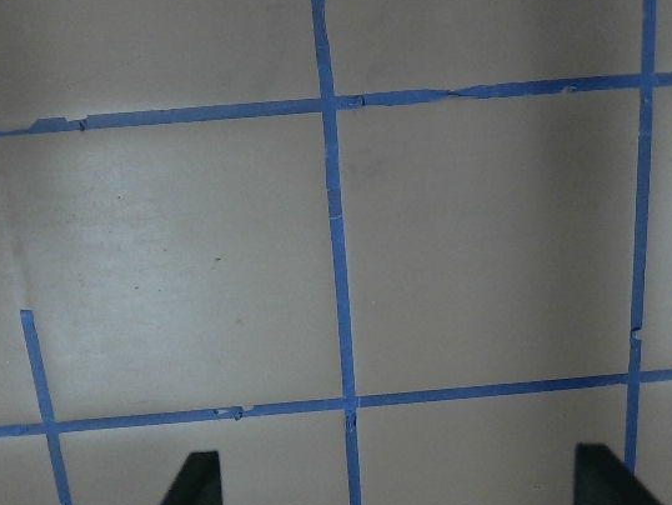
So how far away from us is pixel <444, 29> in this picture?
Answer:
41.9 cm
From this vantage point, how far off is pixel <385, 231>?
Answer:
45.3 cm
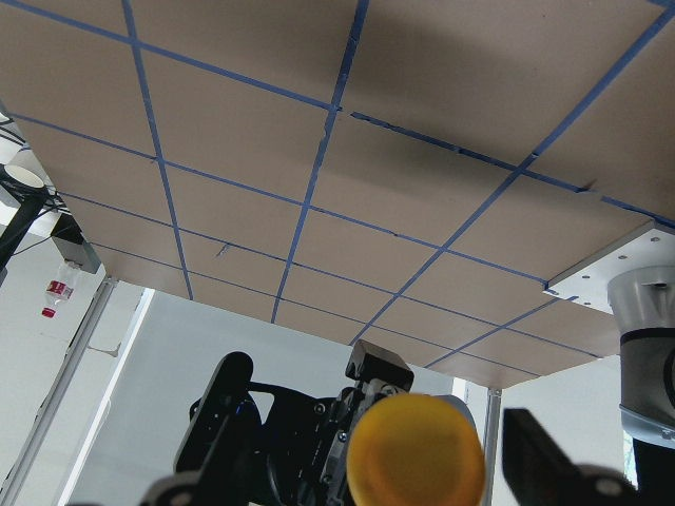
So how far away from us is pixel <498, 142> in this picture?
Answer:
57.3 cm
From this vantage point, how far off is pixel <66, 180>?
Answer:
91.5 cm
